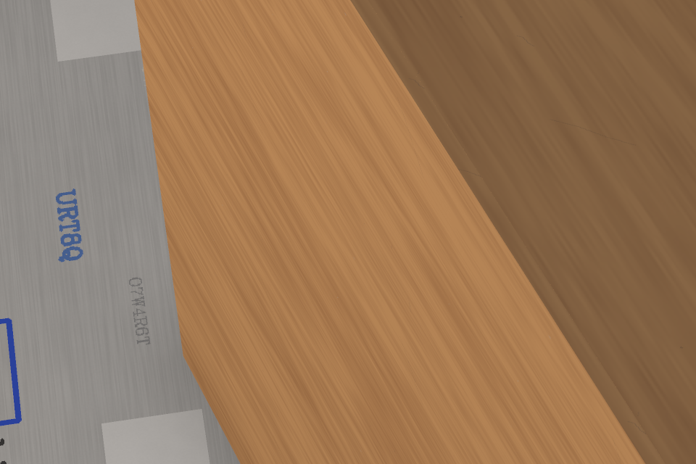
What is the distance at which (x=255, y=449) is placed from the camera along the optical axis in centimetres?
103.7

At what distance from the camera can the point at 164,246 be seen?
45.19 inches

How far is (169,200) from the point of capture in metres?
1.006

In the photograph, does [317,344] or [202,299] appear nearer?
[317,344]

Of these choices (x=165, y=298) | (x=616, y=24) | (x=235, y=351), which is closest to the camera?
(x=616, y=24)

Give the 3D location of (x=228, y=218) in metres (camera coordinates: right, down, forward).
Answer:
(-0.042, -0.005, 0.913)

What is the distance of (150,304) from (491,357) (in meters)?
0.478

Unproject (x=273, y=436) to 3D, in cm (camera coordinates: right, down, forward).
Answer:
(-2.8, 7.8, 99.0)

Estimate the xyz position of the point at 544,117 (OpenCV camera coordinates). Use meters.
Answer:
(0.048, -0.028, 0.641)

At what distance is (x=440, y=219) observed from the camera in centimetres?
66.3

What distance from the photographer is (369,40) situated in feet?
2.171

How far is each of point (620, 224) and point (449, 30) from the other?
73 mm

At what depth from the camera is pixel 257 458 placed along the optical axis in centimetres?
104.2

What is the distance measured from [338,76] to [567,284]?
0.120 m

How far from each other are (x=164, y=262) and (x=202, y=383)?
2.85 inches

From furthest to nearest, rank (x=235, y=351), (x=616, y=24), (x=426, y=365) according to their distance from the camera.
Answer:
1. (x=235, y=351)
2. (x=426, y=365)
3. (x=616, y=24)

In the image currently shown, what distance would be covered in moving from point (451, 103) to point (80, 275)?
1.702ft

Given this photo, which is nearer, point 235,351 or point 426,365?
point 426,365

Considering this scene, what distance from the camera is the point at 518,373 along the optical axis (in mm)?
650

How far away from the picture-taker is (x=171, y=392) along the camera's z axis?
1.104 metres

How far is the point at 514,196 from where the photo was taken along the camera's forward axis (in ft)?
2.057
